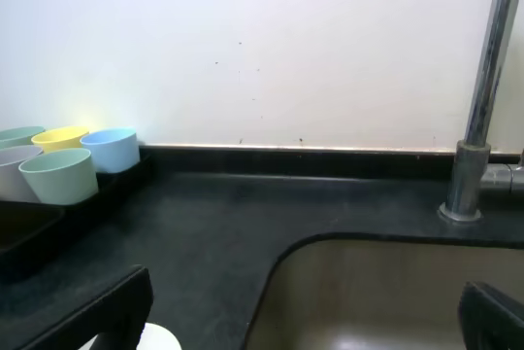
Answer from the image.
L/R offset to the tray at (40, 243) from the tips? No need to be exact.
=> 0.29m left or so.
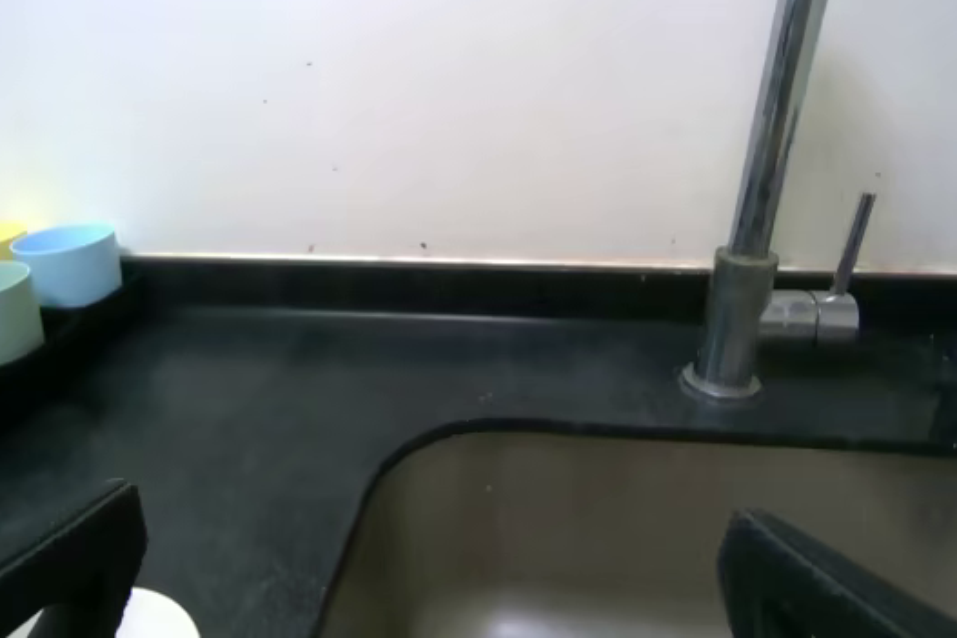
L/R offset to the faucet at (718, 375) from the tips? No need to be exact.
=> 0.18m right or so.
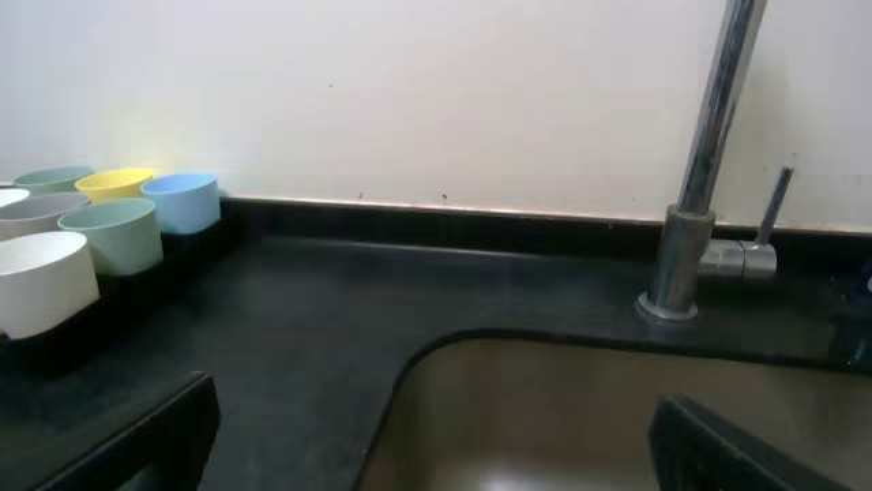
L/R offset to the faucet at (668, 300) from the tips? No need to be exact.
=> 0.20m right or so.
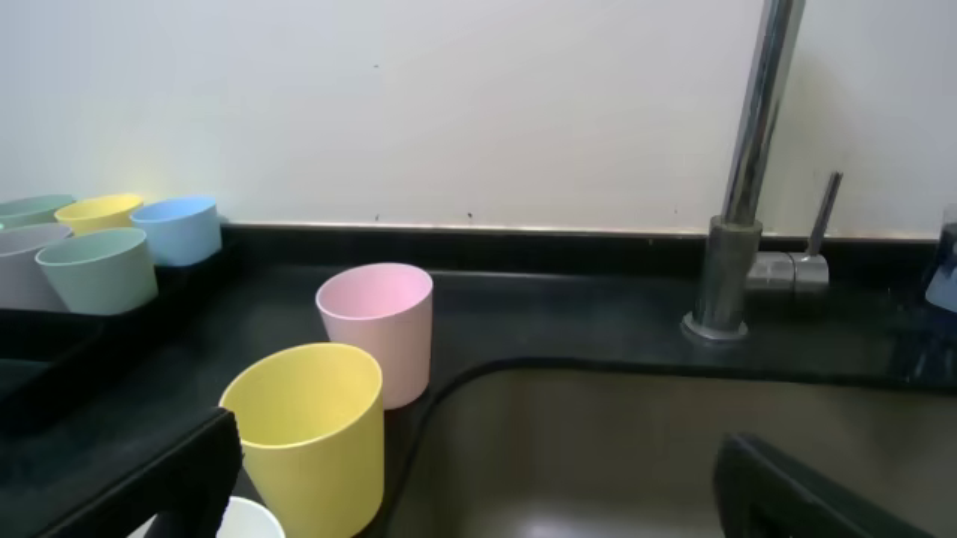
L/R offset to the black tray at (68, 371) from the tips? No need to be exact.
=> 0.29m left or so.
